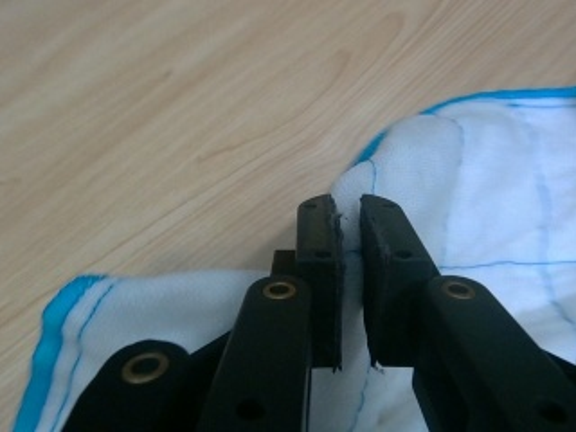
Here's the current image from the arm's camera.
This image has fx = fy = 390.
please estimate depth for the white cloth at (558, 207)
Measure in cm. Number only.
=> 15.7
Give an estimate of the distance between the white cloth at (558, 207) and pixel (567, 287). Measure in cm. Number only.
=> 3.6
Give the depth of pixel (333, 103) relative to the camera. Measure in cm. Number only.
=> 19.6
